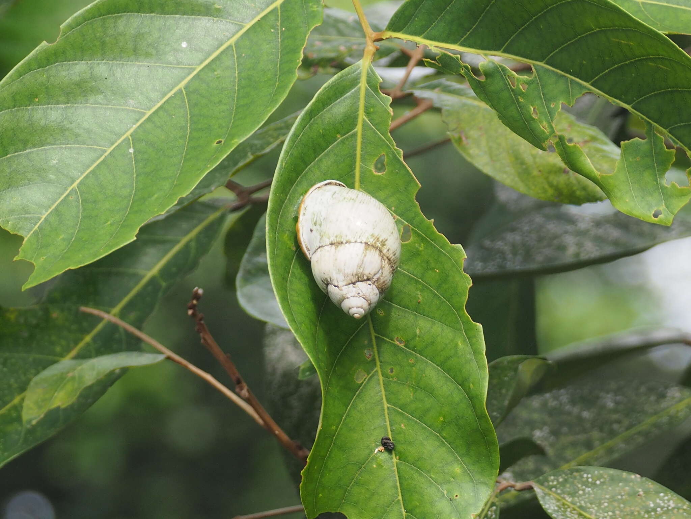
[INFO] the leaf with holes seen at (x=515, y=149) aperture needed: 3.2 cm
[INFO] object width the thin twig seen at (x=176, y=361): 0.3 cm
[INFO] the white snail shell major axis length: 3.9 cm
